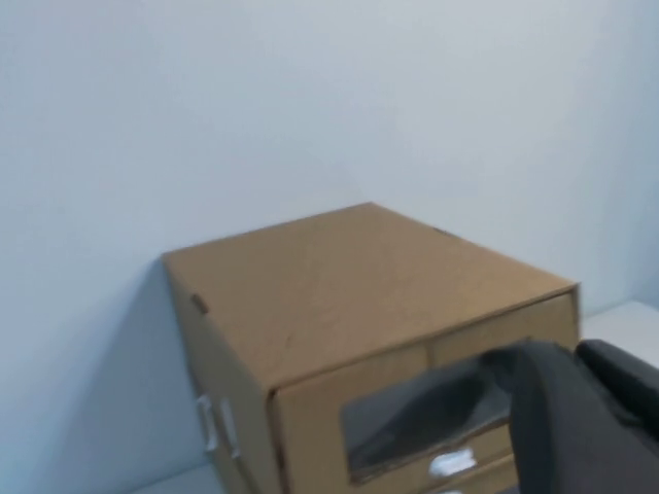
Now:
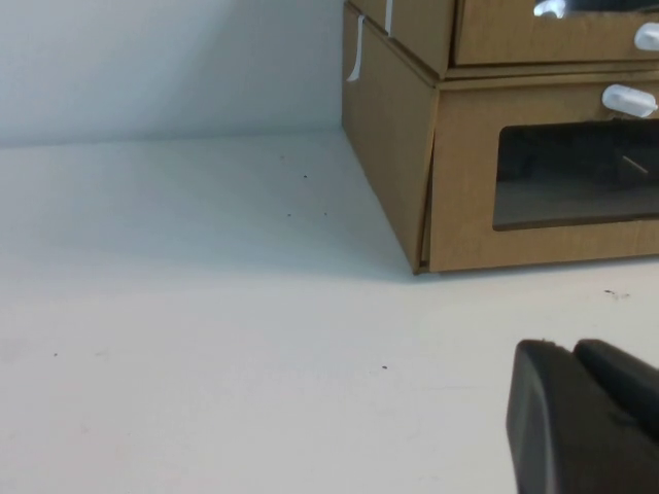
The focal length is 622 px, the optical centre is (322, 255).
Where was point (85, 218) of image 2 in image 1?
out of view
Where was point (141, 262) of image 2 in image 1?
out of view
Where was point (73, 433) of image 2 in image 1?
out of view
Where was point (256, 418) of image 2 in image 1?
out of view
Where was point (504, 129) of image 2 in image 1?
out of view
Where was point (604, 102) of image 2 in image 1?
out of view
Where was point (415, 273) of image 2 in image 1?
out of view
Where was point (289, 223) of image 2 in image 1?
out of view
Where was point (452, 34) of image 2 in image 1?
out of view
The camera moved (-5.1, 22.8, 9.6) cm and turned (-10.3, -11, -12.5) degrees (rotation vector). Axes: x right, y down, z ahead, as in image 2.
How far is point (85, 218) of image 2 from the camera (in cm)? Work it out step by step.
Match in image 1: out of view, so can't triangulate
Depth: about 49.9 cm
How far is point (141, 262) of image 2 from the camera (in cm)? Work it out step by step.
Match in image 1: out of view, so can't triangulate
Depth: about 44.4 cm
